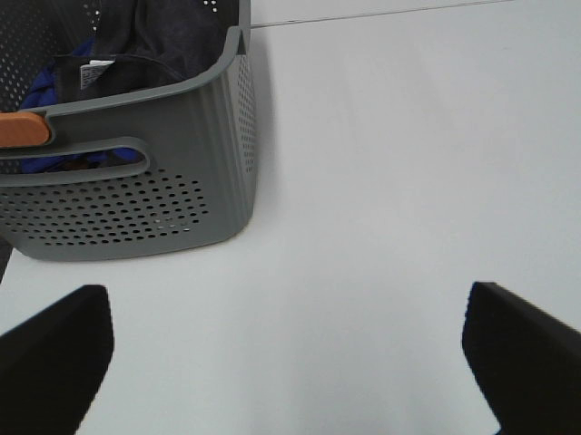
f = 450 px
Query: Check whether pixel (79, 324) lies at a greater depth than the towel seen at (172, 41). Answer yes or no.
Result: No.
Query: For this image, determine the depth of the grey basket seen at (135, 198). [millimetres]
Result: Somewhere near 357 mm.
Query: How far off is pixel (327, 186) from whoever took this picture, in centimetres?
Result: 47.2 cm, roughly.
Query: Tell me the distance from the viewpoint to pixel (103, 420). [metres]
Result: 0.339 m or so.
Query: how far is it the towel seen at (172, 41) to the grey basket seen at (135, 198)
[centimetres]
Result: 22.1 cm
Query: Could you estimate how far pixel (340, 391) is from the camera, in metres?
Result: Its depth is about 0.341 m.
